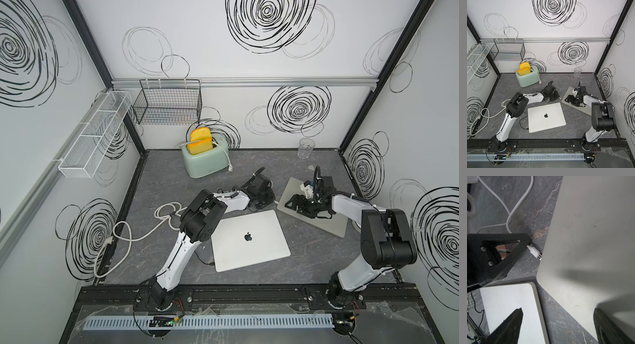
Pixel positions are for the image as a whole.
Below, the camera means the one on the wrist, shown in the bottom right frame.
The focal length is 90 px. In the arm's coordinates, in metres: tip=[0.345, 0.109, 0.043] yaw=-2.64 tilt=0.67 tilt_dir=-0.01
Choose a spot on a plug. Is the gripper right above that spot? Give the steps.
Plug: at (535, 252)
Where the gripper would land: (571, 301)
Gap right in the picture ≈ -0.072 m
Gap up in the picture ≈ 0.052 m
Picture right, in the arm's axes = (cos(yaw), sin(yaw)) = (cos(-2.64), sin(-2.64)) = (-0.877, -0.481)
Picture up, in the arm's axes = (-sin(yaw), cos(yaw)) = (0.481, -0.877)
Move = gap right × picture right + gap up × picture up = -0.072 × (-0.877, -0.481) + 0.052 × (0.481, -0.877) = (0.088, -0.011) m
Goal = tip + move = (0.345, 0.109) + (0.088, -0.011) = (0.433, 0.098) m
Length of the move = √(0.088² + (-0.011)²) = 0.089 m
Lined up (within 0.02 m)? 0.089 ≥ 0.02, so no
